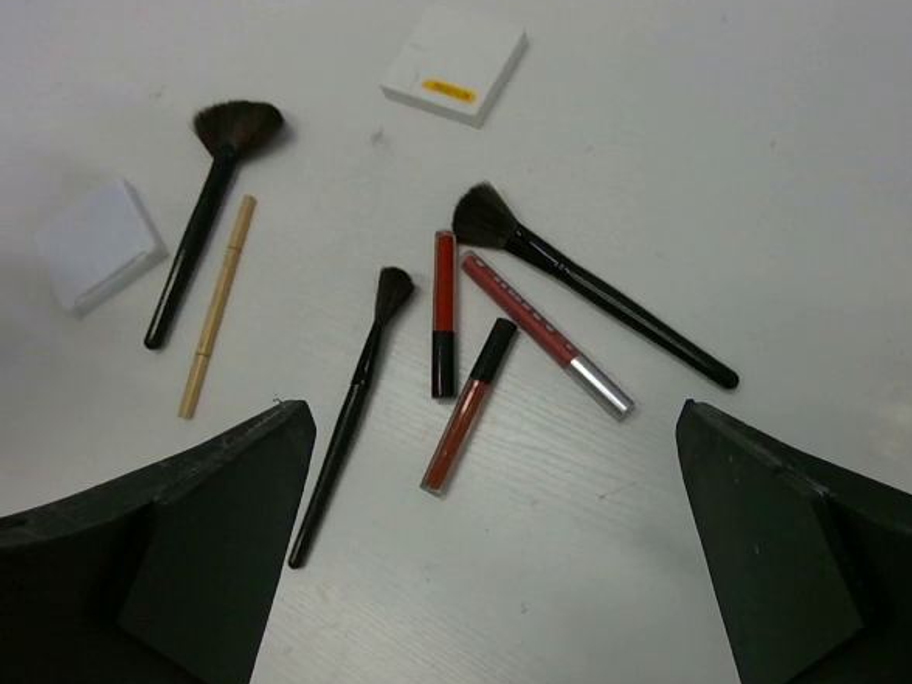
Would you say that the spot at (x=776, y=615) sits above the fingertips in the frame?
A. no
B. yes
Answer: A.
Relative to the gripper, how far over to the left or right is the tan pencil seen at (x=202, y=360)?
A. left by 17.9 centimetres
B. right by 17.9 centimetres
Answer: A.
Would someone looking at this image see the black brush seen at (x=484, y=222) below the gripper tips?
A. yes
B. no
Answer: B.
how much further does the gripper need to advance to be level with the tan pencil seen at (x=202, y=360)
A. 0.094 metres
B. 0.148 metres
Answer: B.
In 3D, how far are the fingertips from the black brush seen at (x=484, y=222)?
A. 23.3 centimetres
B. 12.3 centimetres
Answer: A.
